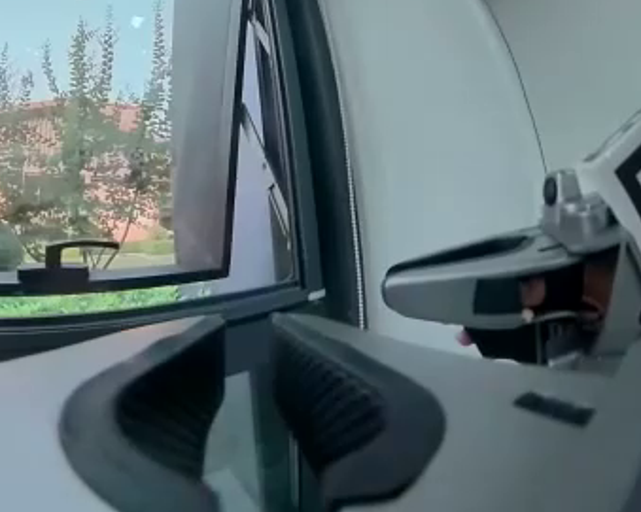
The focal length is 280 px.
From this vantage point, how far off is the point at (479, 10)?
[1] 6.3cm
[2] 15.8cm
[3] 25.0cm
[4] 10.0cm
3

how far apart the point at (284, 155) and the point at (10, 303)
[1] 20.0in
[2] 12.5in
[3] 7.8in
1

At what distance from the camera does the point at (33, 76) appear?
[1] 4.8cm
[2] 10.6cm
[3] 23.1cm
3

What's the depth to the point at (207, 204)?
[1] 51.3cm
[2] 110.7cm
1

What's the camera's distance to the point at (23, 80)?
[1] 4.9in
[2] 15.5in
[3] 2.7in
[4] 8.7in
4

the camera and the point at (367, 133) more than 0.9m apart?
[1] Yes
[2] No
2

